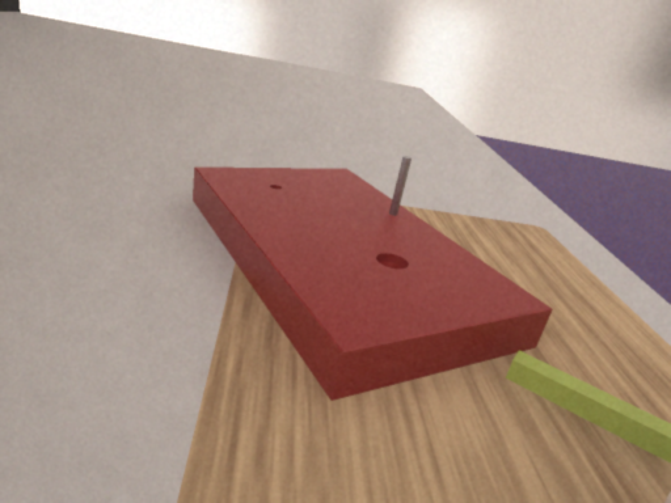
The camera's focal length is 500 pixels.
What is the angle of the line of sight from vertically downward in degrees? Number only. 64
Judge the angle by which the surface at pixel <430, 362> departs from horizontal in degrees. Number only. 90
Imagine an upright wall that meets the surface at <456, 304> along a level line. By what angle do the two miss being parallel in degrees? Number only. 90
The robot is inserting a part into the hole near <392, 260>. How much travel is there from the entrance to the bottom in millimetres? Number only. 4
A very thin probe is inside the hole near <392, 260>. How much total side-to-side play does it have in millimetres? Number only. 15
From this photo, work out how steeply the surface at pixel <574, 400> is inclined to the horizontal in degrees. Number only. 89
